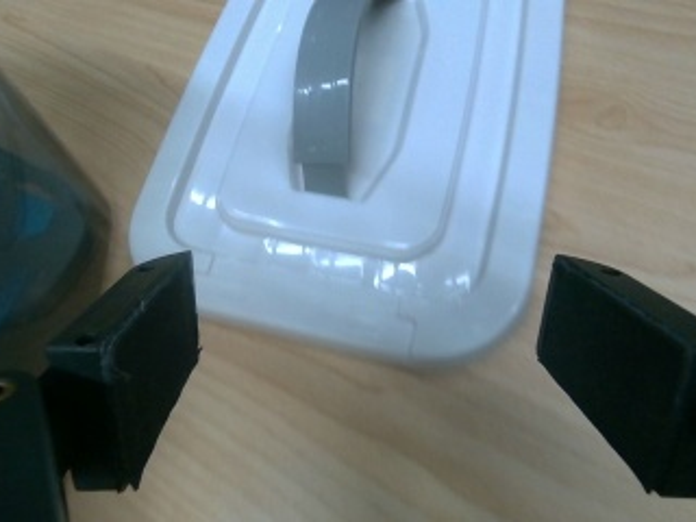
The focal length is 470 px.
please estimate depth for the point at (581, 392)
(A) 0.09 m
(B) 0.16 m
Answer: (A) 0.09 m
I'd like the distance from the camera to the point at (631, 401).
(A) 0.08 m
(B) 0.03 m
(C) 0.05 m
Answer: (A) 0.08 m
For the point at (277, 133) and the point at (449, 396), which is farther from the camera?
(A) the point at (277, 133)
(B) the point at (449, 396)
Answer: (A) the point at (277, 133)
Not the pixel distance, the real one: how far is the point at (122, 201) from the point at (277, 133)?
(A) 0.14 m
(B) 0.08 m
Answer: (B) 0.08 m
What is the depth value of the point at (122, 201)?
(A) 0.05 m
(B) 0.08 m
(C) 0.22 m
(D) 0.13 m
Answer: (C) 0.22 m
